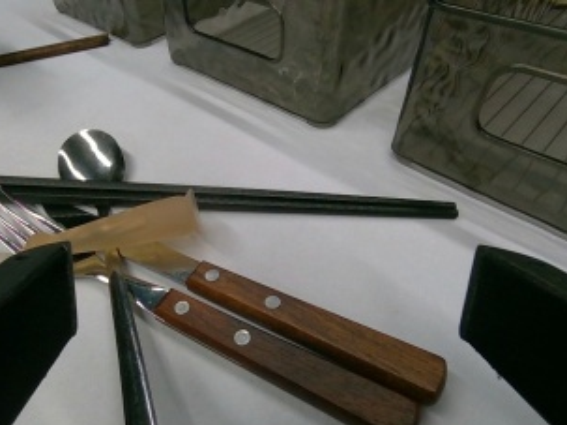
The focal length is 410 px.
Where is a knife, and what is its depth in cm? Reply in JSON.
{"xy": [403, 367], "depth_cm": 13.0}
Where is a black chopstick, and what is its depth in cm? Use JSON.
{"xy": [45, 191], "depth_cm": 21.1}
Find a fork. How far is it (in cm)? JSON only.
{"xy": [12, 229], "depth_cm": 20.5}
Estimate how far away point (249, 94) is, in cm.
26.9
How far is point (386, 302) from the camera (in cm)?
15.9
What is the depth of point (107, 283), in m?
0.177
